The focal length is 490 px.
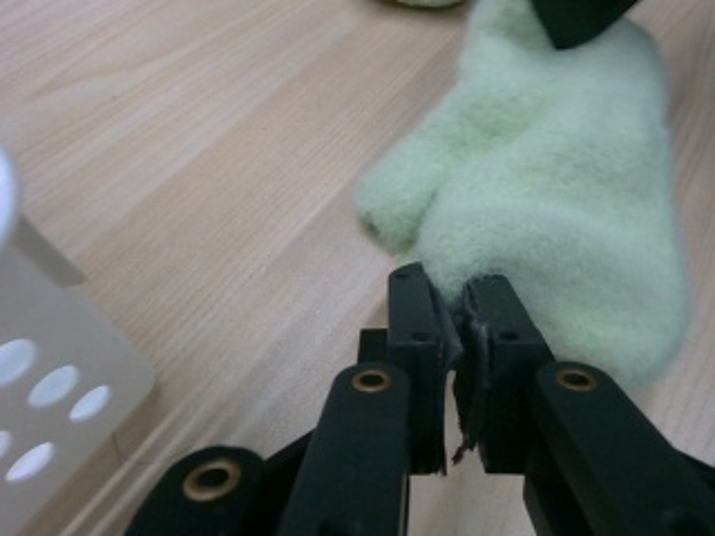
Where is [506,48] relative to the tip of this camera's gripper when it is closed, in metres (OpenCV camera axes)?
(0.015, -0.060, 0.001)

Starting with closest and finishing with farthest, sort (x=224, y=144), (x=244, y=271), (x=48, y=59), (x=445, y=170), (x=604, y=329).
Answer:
(x=604, y=329)
(x=445, y=170)
(x=244, y=271)
(x=224, y=144)
(x=48, y=59)

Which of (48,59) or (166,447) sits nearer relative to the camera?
(166,447)

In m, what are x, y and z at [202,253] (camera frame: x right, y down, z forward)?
(-0.048, -0.005, 0.158)

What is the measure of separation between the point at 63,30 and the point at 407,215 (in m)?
0.19

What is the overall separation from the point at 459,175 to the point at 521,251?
0.089ft

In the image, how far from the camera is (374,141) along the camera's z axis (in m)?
0.18

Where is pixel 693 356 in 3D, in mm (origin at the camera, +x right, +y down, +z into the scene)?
(103, 27, 138)

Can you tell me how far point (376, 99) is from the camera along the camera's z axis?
193 millimetres

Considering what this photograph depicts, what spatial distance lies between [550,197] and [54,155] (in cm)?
16.9

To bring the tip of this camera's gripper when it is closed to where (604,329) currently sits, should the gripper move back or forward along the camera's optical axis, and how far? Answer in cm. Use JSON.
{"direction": "back", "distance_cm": 2.7}

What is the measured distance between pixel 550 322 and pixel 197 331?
100 millimetres

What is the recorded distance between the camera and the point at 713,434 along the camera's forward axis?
0.416 feet

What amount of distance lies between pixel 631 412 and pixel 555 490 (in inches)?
0.60

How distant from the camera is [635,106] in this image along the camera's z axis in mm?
102

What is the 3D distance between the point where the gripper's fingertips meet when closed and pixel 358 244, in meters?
0.05

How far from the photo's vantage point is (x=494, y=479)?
0.399ft

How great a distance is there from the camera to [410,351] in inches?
2.92

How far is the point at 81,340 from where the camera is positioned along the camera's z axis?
3.86 inches

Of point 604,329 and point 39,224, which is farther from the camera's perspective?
point 39,224

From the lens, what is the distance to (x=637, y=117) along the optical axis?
0.327 ft

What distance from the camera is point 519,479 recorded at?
12.2 cm

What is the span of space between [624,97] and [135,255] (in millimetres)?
144

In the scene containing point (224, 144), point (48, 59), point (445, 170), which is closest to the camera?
point (445, 170)

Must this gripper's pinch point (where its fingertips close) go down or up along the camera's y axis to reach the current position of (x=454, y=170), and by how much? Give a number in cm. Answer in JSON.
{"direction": "up", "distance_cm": 3.0}

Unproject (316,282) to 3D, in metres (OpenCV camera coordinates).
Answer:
(-0.012, 0.004, 0.153)
